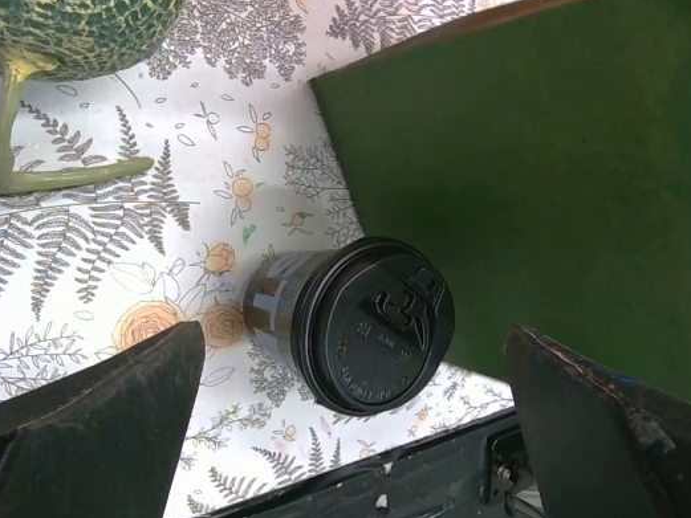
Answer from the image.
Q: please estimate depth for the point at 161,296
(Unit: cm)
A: I'd say 28.5 centimetres.
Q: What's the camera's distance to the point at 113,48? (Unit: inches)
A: Roughly 7.2 inches.
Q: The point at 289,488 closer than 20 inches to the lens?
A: Yes
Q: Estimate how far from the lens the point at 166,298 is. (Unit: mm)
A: The point at 166,298 sits about 287 millimetres away.
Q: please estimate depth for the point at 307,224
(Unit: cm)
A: Looks like 33.8 centimetres.
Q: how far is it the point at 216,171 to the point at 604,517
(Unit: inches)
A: Looks like 10.2 inches.
